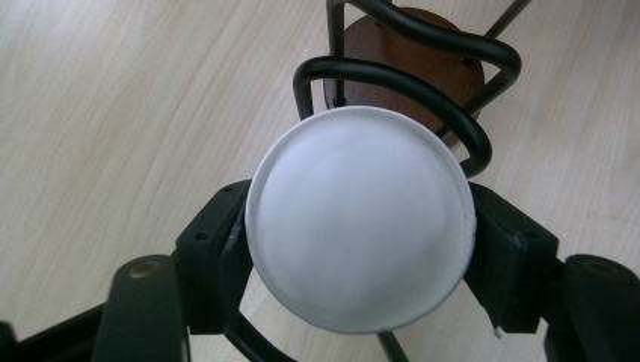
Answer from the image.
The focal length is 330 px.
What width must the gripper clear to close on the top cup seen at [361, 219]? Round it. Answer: roughly 6 cm
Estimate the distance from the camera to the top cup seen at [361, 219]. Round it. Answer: roughly 8 cm
